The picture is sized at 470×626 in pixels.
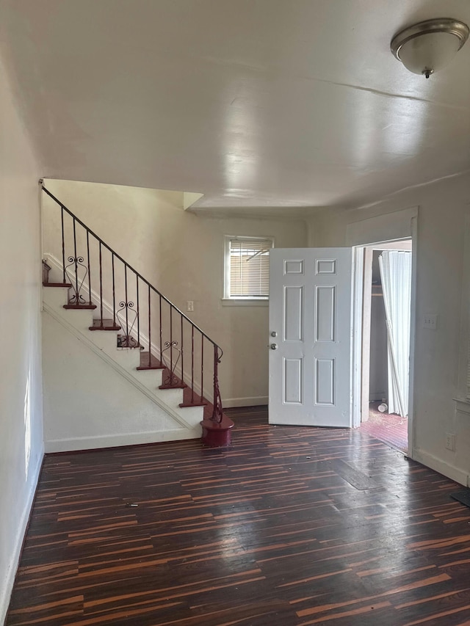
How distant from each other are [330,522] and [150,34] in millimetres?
2800

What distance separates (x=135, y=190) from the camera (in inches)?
188

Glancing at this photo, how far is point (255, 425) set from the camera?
184 inches

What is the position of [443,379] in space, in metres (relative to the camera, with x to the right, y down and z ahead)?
(1.73, 0.55, 3.44)

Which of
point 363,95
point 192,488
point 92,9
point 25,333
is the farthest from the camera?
point 192,488

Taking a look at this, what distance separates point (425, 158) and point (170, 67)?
78.6 inches

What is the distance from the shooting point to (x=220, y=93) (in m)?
1.98

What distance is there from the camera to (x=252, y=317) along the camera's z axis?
5414mm

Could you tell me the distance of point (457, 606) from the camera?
1.99 m

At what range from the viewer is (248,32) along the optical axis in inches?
59.4

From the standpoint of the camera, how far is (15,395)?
85.0 inches

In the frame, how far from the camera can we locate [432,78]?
5.98 ft

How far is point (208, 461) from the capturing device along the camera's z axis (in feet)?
12.0

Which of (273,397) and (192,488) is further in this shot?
(273,397)

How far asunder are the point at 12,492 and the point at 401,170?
3.33 metres

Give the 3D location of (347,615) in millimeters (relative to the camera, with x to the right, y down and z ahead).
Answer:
(519, 1392, 1915)

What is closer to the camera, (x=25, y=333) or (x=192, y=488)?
(x=25, y=333)

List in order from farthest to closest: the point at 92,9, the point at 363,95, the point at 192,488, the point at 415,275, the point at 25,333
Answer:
the point at 415,275, the point at 192,488, the point at 25,333, the point at 363,95, the point at 92,9

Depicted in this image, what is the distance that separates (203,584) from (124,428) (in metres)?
2.10

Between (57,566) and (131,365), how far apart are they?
1.93 m

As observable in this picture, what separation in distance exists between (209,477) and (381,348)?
11.0 ft

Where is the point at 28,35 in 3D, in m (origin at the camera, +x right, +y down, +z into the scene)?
(-0.77, -1.03, 1.55)
